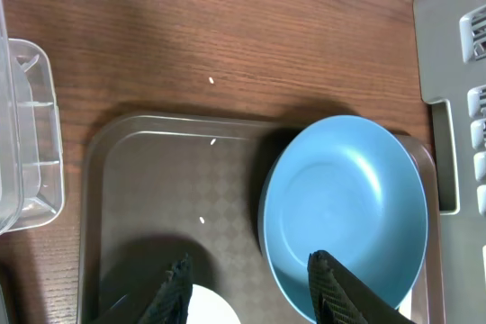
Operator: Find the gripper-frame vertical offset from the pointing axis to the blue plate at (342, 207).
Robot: down: 4.6 in
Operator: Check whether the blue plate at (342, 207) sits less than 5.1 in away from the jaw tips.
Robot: no
